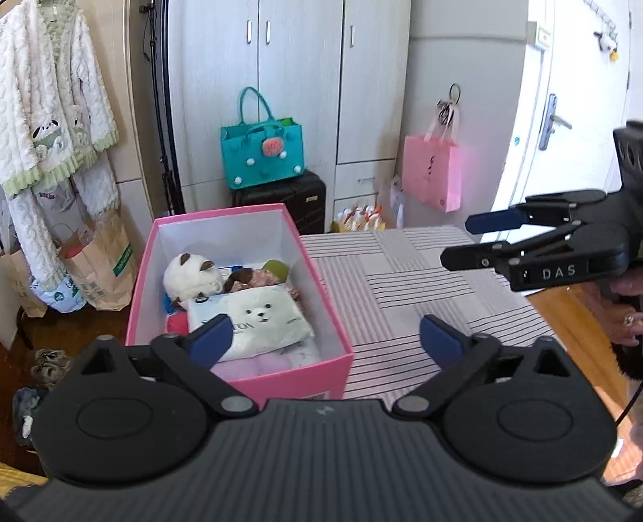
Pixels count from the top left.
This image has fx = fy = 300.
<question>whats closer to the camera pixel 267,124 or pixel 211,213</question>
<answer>Pixel 211,213</answer>
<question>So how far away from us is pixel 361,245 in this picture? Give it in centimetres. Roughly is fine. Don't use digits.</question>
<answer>Fifty-six centimetres</answer>
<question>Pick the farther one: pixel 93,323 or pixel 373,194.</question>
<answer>Pixel 373,194</answer>
